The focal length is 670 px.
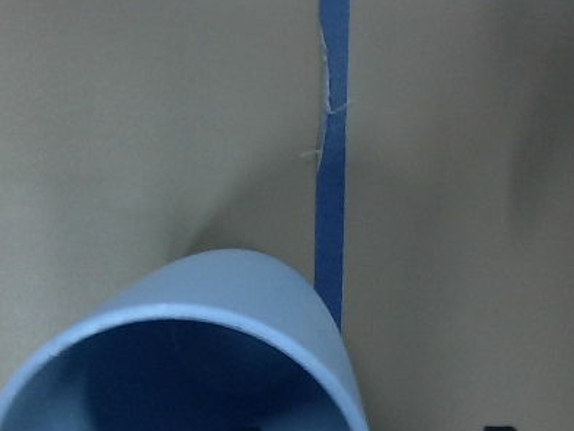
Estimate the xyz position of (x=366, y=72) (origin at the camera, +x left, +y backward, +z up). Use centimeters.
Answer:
(-2.6, -21.8, 4.7)

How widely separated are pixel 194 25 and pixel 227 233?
2.71 inches

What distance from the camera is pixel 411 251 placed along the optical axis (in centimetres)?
22.7

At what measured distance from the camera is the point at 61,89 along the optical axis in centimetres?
22.4

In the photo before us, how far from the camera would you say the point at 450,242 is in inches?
8.91

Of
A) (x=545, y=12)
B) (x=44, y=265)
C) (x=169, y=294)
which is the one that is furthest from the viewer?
(x=44, y=265)

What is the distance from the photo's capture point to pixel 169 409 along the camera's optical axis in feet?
0.678

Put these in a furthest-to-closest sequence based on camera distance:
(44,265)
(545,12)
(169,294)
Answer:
(44,265)
(545,12)
(169,294)

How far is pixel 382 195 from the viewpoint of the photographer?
225 mm

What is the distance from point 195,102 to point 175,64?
14 millimetres

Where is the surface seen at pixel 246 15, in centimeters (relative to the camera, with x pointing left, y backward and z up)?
(1.3, -21.7, 6.4)

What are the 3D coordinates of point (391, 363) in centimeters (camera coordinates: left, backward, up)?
(-3.7, -23.4, -5.2)

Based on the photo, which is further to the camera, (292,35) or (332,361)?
(292,35)

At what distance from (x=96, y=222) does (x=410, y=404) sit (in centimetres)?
12.6

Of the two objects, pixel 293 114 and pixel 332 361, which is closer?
pixel 332 361

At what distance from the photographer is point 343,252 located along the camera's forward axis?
228mm

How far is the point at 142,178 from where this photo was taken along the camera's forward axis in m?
0.227

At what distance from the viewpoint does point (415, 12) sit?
21.4 centimetres

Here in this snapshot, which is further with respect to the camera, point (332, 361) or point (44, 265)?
point (44, 265)

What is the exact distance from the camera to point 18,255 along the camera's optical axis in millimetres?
234

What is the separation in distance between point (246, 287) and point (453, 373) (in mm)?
108

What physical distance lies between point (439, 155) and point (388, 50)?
3.8 cm

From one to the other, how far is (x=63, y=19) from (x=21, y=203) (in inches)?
2.45
